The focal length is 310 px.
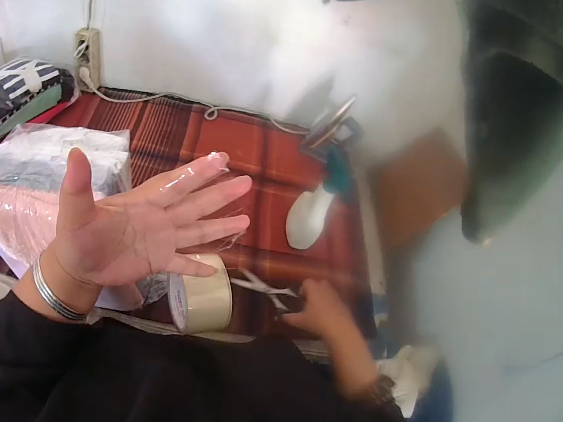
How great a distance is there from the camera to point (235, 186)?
230 mm

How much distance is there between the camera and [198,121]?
78.0 cm

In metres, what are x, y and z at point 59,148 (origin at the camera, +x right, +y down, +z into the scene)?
(-0.254, -0.079, 0.286)

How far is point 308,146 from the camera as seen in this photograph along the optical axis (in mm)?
839

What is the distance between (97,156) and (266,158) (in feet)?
1.765

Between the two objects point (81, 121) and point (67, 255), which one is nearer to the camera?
point (67, 255)

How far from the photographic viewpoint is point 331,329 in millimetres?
429

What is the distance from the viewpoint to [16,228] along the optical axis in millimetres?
238

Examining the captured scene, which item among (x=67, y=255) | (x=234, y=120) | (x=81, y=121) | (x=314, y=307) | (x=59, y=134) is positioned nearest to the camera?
(x=67, y=255)

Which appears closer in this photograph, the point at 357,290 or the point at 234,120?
the point at 357,290

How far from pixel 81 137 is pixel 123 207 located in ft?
0.683

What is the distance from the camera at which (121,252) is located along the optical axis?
0.219 m

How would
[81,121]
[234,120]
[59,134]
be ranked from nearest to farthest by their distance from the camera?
[59,134] → [81,121] → [234,120]

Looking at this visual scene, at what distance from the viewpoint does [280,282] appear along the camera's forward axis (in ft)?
1.989

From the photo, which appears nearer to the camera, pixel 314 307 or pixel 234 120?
pixel 314 307

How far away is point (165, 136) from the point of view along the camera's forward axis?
723 millimetres

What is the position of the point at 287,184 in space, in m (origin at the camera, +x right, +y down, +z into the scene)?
(0.015, -0.066, 0.770)

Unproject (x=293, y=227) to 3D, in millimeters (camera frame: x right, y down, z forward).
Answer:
(26, 35, 646)

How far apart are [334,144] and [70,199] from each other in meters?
0.789

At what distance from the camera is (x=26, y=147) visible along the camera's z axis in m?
0.277

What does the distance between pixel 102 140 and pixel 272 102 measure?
614mm

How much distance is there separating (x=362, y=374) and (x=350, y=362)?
0.085 ft

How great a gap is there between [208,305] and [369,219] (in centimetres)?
61.1
